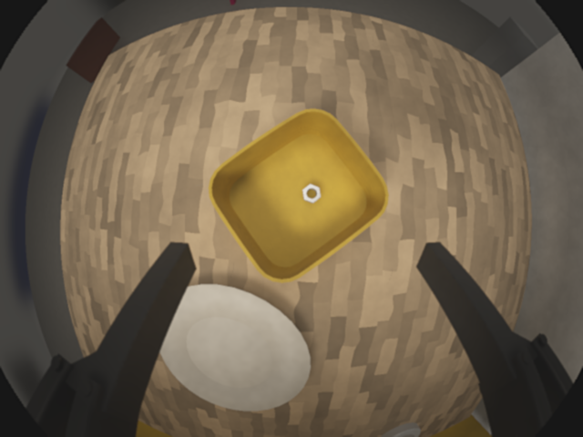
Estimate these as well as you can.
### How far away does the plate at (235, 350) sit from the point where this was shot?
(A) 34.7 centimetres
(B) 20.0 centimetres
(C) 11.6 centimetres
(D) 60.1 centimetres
B

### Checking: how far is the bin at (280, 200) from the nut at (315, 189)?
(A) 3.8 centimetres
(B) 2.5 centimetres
A

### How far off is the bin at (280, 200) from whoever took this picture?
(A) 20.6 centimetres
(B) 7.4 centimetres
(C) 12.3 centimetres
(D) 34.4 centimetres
A

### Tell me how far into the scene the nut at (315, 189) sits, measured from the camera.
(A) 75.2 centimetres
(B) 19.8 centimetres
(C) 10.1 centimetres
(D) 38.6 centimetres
B

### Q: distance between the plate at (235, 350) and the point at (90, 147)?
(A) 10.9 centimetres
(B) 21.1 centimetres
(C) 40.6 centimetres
C

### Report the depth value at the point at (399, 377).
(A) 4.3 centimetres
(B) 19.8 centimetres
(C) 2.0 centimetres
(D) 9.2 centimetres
B

